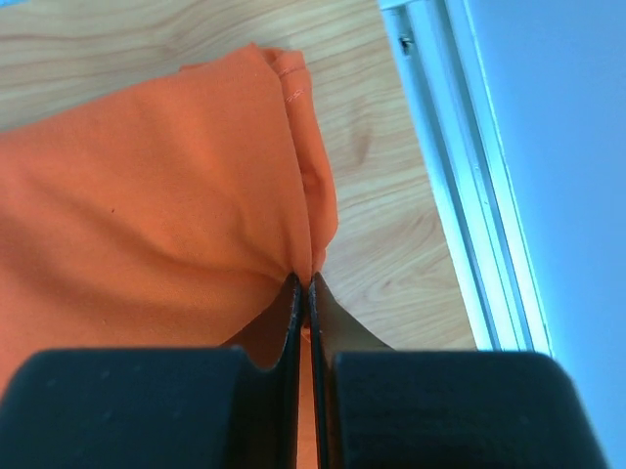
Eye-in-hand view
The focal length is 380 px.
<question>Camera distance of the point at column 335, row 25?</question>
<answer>15 centimeters</answer>
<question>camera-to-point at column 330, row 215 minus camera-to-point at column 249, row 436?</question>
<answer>10 centimeters</answer>
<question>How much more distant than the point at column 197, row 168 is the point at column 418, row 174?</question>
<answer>3 centimeters</answer>
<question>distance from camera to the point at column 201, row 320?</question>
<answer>14 centimeters</answer>
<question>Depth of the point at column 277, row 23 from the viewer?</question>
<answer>15 centimeters</answer>
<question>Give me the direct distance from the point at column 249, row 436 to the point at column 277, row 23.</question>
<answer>15 centimeters</answer>
